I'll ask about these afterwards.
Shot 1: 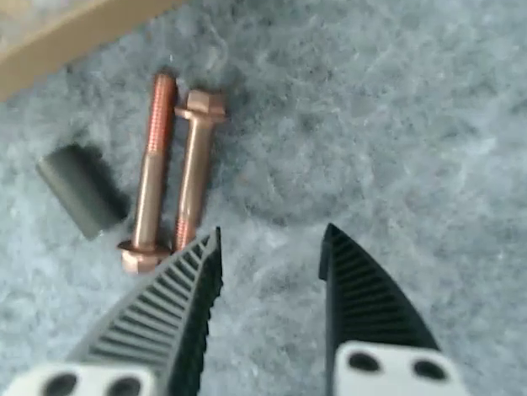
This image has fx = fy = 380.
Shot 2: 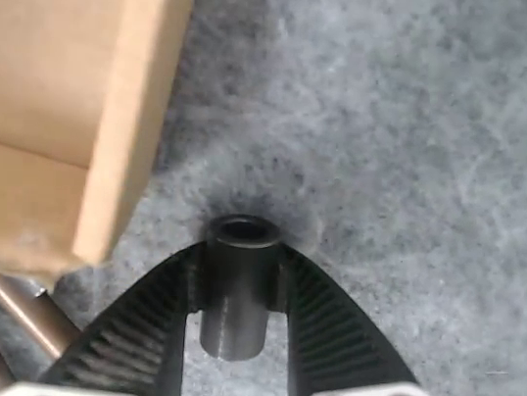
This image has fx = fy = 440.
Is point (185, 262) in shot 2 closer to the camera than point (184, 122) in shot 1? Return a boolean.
True
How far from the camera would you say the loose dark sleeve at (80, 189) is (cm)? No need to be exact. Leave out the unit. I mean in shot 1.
15
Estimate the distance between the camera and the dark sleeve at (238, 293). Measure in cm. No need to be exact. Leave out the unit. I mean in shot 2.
11
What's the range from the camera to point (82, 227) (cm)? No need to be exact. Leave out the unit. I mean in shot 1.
15
